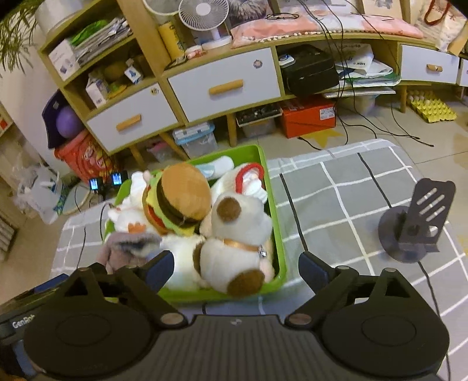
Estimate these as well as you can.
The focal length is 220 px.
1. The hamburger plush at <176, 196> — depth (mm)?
approx. 219 millimetres
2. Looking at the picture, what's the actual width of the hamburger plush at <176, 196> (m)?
approx. 0.080 metres
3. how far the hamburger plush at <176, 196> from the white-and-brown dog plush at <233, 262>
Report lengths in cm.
approx. 9.4 centimetres
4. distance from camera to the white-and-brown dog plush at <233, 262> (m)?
approx. 0.170 metres
